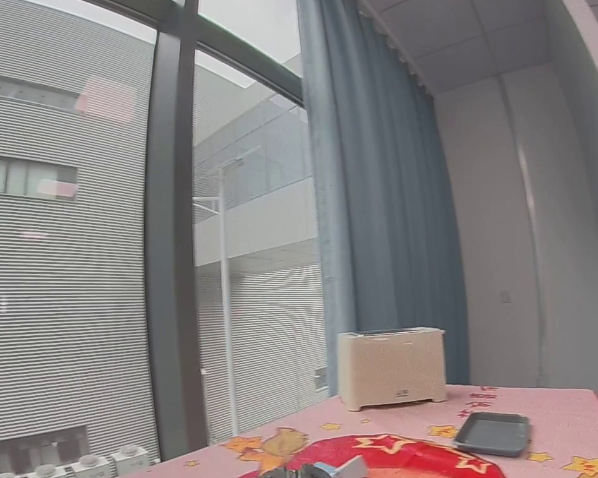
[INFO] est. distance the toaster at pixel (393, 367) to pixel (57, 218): 87.3 cm.
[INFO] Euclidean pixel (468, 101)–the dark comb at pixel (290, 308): Not visible.
